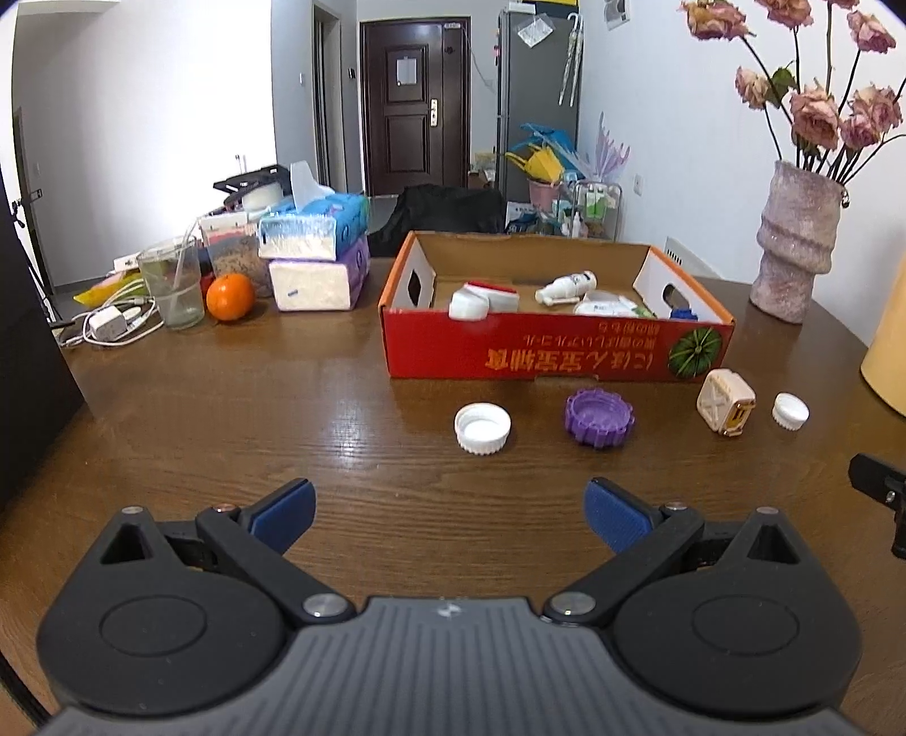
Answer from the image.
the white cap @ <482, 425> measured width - 4.0 cm
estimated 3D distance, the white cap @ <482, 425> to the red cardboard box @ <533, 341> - 8.6 cm
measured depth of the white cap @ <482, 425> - 31.3 cm
